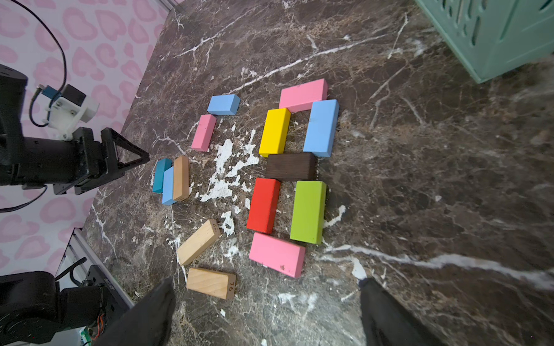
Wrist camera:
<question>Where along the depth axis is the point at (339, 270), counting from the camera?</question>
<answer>About 8.2 in</answer>
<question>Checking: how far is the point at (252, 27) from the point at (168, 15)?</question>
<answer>About 18.6 in</answer>
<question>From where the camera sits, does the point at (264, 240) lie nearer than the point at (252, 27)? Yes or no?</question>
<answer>Yes</answer>
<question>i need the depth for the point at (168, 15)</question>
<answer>About 26.3 in</answer>
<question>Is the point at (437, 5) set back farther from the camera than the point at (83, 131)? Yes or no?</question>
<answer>No</answer>
